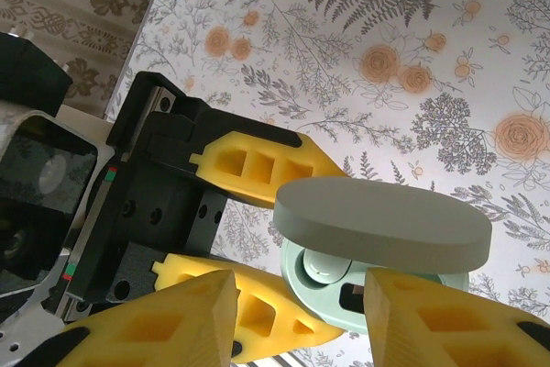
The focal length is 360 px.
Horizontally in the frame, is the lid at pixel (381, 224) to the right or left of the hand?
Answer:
right
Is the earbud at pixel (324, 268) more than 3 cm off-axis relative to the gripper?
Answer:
no
